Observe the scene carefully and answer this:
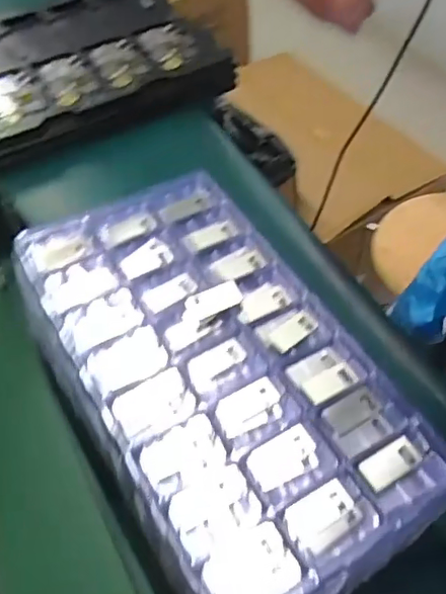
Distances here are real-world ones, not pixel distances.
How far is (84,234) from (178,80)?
415mm

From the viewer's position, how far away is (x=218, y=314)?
1.652 feet

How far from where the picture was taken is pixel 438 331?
2.070ft

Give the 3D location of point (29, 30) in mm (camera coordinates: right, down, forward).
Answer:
(-320, -443, 996)

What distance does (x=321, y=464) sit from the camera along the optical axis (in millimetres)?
425

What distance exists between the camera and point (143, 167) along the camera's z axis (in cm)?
86.3

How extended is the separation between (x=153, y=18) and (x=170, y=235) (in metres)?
0.641

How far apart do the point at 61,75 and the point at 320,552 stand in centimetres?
78.8

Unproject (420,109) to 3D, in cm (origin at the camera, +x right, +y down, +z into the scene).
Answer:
(54.5, -51.8, 163.9)

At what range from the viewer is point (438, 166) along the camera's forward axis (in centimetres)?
128.2

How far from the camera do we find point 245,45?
184.8cm

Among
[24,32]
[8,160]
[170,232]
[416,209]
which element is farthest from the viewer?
[416,209]

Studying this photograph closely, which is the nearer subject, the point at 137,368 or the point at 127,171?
the point at 137,368

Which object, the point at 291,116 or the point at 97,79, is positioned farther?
the point at 291,116

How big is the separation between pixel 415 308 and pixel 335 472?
0.331 metres

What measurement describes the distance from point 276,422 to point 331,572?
0.111 meters

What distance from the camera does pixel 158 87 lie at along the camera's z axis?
0.883m

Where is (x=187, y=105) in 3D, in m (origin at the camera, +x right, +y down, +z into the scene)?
(-0.054, -0.288, 0.897)

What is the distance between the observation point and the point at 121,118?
2.833ft

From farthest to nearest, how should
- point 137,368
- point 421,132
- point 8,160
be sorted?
1. point 421,132
2. point 8,160
3. point 137,368

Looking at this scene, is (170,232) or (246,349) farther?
(170,232)

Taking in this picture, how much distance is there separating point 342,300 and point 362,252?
2.346 feet

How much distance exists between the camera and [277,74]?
1.466 metres
